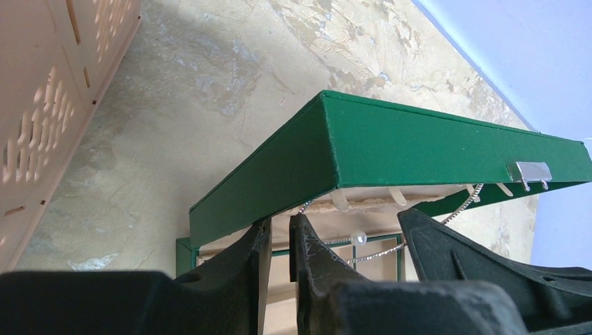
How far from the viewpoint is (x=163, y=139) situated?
256 mm

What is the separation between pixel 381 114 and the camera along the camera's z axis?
4.19 inches

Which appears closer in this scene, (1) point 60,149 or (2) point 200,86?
(1) point 60,149

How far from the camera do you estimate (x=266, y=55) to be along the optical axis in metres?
0.312

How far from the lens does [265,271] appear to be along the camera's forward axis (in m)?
0.110

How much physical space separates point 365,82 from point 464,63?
0.253 metres

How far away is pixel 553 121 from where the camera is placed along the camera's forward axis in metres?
0.681

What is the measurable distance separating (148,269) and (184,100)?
0.485ft

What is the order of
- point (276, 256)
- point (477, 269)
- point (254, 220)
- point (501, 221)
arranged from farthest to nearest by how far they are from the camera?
point (501, 221) → point (276, 256) → point (477, 269) → point (254, 220)

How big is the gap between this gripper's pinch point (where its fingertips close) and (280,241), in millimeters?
111

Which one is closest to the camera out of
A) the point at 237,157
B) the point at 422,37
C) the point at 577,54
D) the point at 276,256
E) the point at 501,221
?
the point at 276,256

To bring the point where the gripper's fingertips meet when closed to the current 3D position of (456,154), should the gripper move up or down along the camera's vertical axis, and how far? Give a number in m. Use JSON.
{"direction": "up", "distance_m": 0.031}

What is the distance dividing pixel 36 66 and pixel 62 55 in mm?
21

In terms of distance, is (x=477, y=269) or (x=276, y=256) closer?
(x=477, y=269)

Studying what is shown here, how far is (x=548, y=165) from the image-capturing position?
16.4 centimetres

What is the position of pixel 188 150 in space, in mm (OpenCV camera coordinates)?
(-100, -18, 268)

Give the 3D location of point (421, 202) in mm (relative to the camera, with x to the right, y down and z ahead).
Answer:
(125, 33, 310)

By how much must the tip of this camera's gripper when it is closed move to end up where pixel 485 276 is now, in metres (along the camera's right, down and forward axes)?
(0.115, 0.036, 0.024)

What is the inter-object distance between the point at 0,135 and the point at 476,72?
638 mm

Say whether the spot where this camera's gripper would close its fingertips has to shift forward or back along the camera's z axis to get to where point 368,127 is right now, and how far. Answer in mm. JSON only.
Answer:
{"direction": "back", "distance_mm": 48}

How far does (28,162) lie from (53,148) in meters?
0.037

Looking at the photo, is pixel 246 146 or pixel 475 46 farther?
pixel 475 46

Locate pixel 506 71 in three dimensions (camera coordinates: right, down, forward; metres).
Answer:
(0.398, -0.191, 0.573)

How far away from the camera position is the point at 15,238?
0.597 feet

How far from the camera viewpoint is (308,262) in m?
0.086

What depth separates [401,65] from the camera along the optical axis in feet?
1.408

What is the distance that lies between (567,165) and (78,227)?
33.4 centimetres
